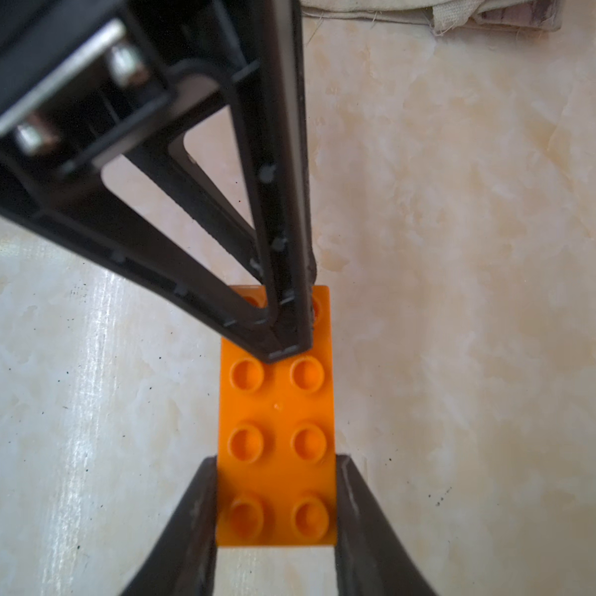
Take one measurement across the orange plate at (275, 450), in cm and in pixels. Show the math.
Physical span: about 3.0 cm
Edge pixels: (220, 416), (333, 415)
Span in the image = sqrt((333 - 220)^2 + (416 - 415)^2) = 113 px
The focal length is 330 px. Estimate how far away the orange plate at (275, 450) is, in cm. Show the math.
Distance = focal length * physical span / span in the image = 330 * 3.0 / 113 = 8.8 cm
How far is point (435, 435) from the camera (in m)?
0.223
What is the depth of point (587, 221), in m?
0.260
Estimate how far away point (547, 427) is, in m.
0.228
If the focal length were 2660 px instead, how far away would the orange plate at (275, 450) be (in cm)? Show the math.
Distance = focal length * physical span / span in the image = 2660 * 3.0 / 113 = 70.6 cm
